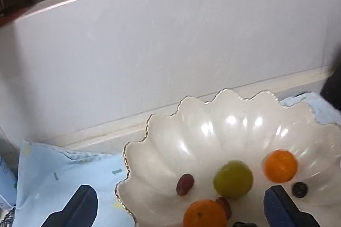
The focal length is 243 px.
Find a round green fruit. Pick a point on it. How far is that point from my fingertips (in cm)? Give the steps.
Where the fingertips would meet: at (180, 185), depth ~ 13.1 cm
Round green fruit: at (232, 179), depth ~ 25.9 cm
Forward = object depth - fingertip depth = 25.9 - 13.1 = 12.8 cm
Right of the fingertips ~ 5.8 cm
Down from the fingertips ~ 2.8 cm
Straight-line distance = sqrt(forward**2 + right**2 + down**2) = sqrt(12.8**2 + 5.8**2 + 2.8**2) = 14.3 cm
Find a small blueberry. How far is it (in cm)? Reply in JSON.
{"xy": [300, 190], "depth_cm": 26.2}
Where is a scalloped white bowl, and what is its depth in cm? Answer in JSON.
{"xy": [223, 123], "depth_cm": 35.4}
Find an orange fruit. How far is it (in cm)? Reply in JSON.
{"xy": [205, 220], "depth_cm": 22.8}
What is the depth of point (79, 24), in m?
0.255
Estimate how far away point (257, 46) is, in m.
0.352
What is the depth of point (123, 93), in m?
0.330
